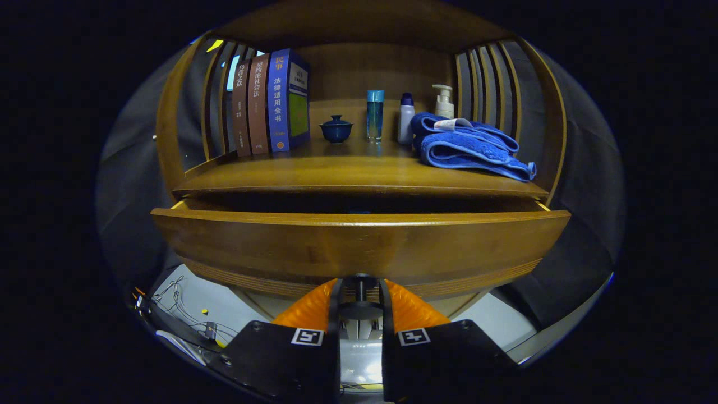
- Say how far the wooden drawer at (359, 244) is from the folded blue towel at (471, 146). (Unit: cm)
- The vector from the wooden drawer at (359, 244) to the folded blue towel at (471, 146) has a length of 20.0 cm.
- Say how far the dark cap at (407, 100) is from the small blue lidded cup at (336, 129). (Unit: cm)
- The vector from the dark cap at (407, 100) to the small blue lidded cup at (336, 129) has a length of 18.2 cm.
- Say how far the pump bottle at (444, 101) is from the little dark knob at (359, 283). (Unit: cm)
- The vector from the pump bottle at (444, 101) to the little dark knob at (359, 283) has a length of 44.6 cm.
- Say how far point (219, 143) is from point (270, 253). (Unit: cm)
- The vector from point (219, 143) to point (270, 253) has a length of 31.3 cm.
